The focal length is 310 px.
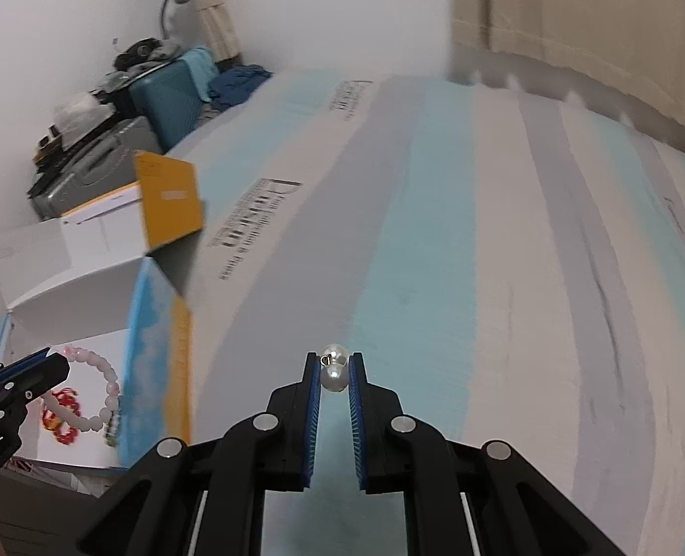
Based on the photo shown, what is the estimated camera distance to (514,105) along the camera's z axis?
29.06 inches

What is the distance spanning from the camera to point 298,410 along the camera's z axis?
8.1cm

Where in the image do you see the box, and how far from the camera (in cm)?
(78,262), 48.5 cm

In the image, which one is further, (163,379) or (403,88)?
(403,88)

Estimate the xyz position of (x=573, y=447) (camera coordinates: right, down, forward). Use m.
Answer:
(0.254, 0.182, 0.229)

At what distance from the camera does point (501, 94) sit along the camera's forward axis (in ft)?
2.571

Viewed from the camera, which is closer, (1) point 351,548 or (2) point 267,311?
(1) point 351,548

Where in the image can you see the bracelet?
(98, 393)

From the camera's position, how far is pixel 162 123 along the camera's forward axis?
0.824 m

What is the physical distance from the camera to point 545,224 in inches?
17.82

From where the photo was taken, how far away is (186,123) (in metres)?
0.913

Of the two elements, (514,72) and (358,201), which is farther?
(514,72)

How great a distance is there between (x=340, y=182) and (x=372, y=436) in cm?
54.4

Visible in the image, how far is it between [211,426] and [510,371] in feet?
1.114

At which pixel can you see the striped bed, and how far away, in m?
[480,262], 0.410 m

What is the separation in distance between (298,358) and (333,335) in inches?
1.93

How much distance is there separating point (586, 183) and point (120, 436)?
89.3 centimetres

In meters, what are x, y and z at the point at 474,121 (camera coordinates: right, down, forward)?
(0.351, -0.418, 0.696)

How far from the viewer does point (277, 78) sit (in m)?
0.990

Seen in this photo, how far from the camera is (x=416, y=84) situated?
2.800 ft
